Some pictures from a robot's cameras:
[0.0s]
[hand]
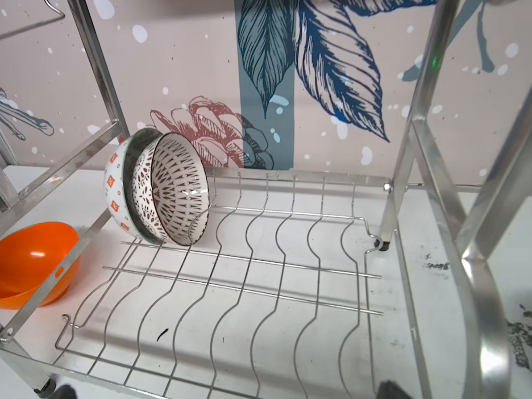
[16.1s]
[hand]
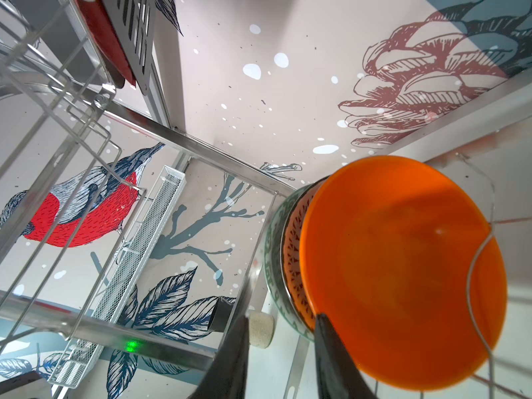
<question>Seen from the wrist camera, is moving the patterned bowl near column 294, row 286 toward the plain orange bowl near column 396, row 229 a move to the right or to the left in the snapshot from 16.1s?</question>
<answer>Right.</answer>
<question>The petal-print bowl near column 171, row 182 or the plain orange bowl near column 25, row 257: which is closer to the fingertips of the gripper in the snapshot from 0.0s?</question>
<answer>The petal-print bowl.</answer>
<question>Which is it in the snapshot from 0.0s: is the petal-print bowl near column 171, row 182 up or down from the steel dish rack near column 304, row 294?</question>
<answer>Up.</answer>
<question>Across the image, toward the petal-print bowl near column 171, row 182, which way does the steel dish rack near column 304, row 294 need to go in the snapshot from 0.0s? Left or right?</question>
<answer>Left.</answer>
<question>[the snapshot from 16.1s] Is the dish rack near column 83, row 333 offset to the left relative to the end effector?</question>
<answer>Yes.</answer>
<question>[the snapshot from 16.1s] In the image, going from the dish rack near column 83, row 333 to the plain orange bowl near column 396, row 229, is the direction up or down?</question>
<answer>Up.</answer>
